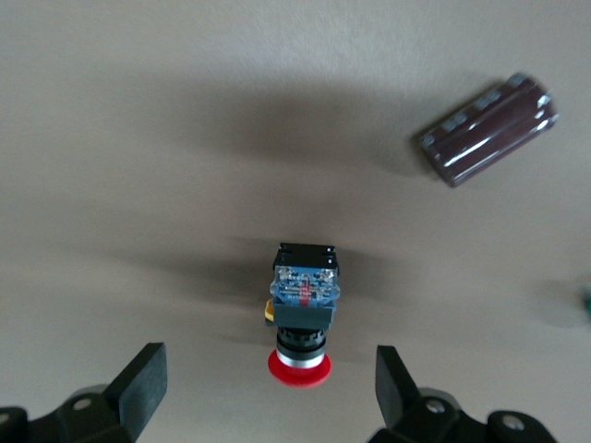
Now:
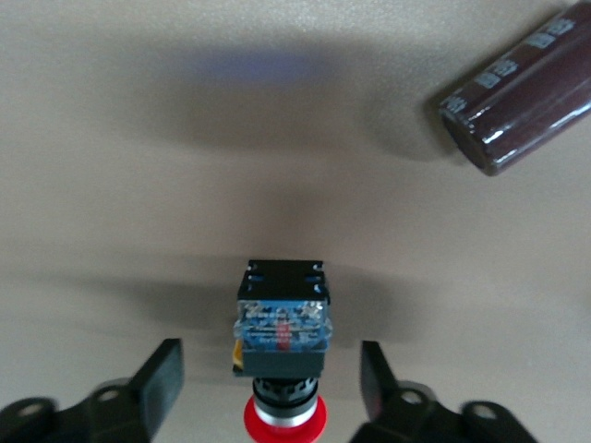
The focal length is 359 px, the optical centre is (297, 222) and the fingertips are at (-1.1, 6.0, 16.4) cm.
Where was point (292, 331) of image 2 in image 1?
[311, 291]
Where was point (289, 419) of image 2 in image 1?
[304, 361]
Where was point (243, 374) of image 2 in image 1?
[273, 324]
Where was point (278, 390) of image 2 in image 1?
[297, 338]
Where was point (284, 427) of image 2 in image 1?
[299, 368]
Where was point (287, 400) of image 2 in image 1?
[303, 345]
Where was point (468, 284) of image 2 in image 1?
[442, 269]
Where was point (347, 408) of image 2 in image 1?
[345, 368]
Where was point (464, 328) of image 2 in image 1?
[439, 303]
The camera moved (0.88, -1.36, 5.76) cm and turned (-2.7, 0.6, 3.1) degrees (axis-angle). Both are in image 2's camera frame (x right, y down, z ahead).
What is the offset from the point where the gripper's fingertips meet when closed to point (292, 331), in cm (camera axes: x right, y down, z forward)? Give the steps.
Match in image 1: (311, 291)
Lens distortion: small
With the camera's turn undone = (311, 291) rotated by (2.7, -0.6, -3.1) degrees = (310, 273)
Parallax in y = 273 - 331 = -58 px
Pixels from centre = 273 - 222 = 51 px
Depth = (focal length * move down - pixels from centre * move ahead) / parallax = (359 * (-1.36) - 51 * 5.76) / (-58) = (-488.24 - 293.76) / (-58) = -782 / (-58) = 13.5 cm
Right of the camera = (x - centre x) * depth / focal length = (292 - 297) * 13.5 / 359 = -0.2 cm
Down from the camera = (y - centre y) * depth / focal length = (331 - 222) * 13.5 / 359 = 4.1 cm
Offset = (right, down, depth) - fingertips = (-0.2, 4.1, 13.5) - (-1.1, 6.0, 16.4) = (0.9, -1.9, -2.9) cm
Would closing now pinch that exact spot? no
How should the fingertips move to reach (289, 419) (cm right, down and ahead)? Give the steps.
Match in image 1: (304, 361)
Lens distortion: small
With the camera's turn undone = (304, 361) rotated by (2.7, -0.6, -3.1) degrees = (307, 341)
Parallax in y = 341 - 419 = -78 px
Pixels from centre = 341 - 222 = 119 px
Depth = (focal length * move down - pixels from centre * move ahead) / parallax = (359 * (-1.36) - 119 * 5.76) / (-78) = (-488.24 - 685.44) / (-78) = -1173.68 / (-78) = 15.0 cm
Right of the camera = (x - centre x) * depth / focal length = (289 - 297) * 15.0 / 359 = -0.3 cm
Down from the camera = (y - centre y) * depth / focal length = (419 - 222) * 15.0 / 359 = 8.2 cm
Offset = (right, down, depth) - fingertips = (-0.3, 8.2, 15.0) - (-1.1, 6.0, 16.4) = (0.8, 2.2, -1.4) cm
Would closing now pinch that exact spot? no
